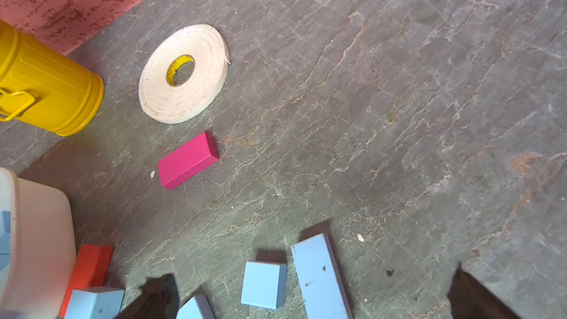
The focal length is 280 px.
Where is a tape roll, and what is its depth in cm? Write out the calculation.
Pixel: (183, 100)
Edges: (146, 113), (222, 37)
Size in the image = √((222 - 146)² + (113 - 37)²) = 107 px
True size ≈ 12.3 cm
Distance = focal length × true size / size in the image = 280 × 12.3 / 107 = 32.2 cm
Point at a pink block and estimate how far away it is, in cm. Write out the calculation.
Pixel: (187, 160)
Edges: (160, 178), (215, 143)
Size in the image = √((215 - 160)² + (178 - 143)²) = 65 px
True size ≈ 6.5 cm
Distance = focal length × true size / size in the image = 280 × 6.5 / 65 = 28.0 cm
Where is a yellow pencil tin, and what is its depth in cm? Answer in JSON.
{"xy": [33, 83], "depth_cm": 31.0}
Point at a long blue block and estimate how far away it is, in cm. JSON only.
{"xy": [320, 287], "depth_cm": 20.3}
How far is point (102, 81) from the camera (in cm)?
38.8
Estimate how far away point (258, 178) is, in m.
0.27
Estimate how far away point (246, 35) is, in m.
0.34
